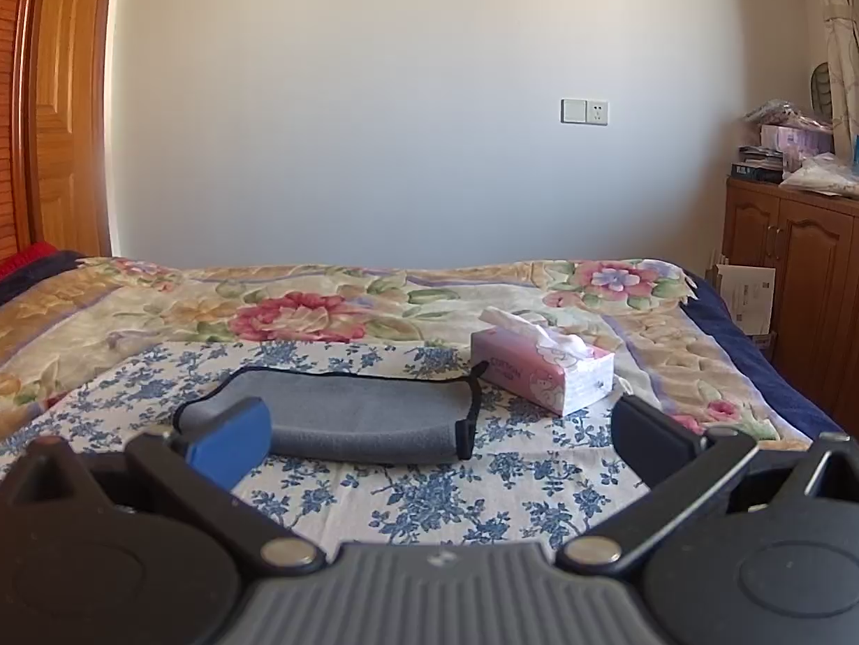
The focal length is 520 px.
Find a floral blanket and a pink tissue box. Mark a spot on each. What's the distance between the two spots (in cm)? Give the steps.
Floral blanket: pixel (77, 332), depth ≈ 71.6 cm
Pink tissue box: pixel (547, 377), depth ≈ 52.5 cm
Offset across the image ≈ 72.8 cm
Depth offset = 71.6 - 52.5 = 19.1 cm
Distance = √(offset across the image² + depth offset²) = √(72.8² + 19.1²) = 75.3 cm
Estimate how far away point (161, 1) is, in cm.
164.4
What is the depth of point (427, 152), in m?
1.772
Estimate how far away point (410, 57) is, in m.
1.689
